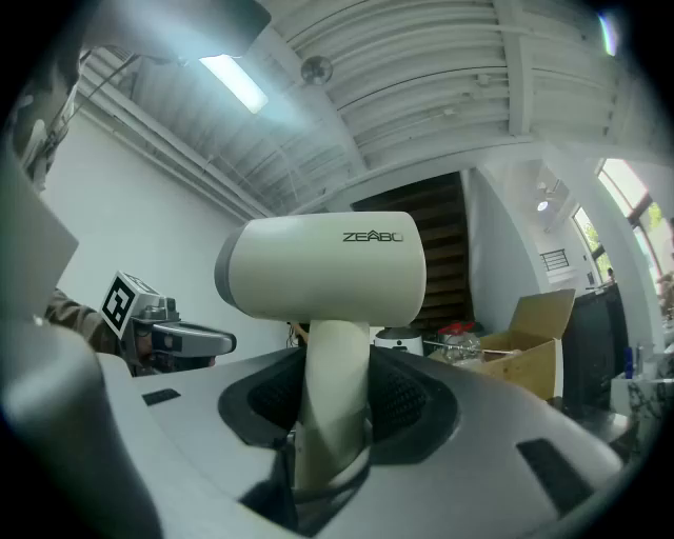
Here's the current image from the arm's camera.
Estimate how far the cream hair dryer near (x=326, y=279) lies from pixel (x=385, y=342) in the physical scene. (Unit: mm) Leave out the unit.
1831
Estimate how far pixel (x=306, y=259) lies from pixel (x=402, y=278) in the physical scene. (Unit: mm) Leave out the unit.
50
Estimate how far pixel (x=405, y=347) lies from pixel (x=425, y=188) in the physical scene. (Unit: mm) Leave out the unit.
1805
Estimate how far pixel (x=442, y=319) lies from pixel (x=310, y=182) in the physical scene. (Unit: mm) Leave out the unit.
2999
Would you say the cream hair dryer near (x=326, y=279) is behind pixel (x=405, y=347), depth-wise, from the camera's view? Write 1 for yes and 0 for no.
0
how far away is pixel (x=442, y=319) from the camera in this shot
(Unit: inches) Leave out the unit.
96.0
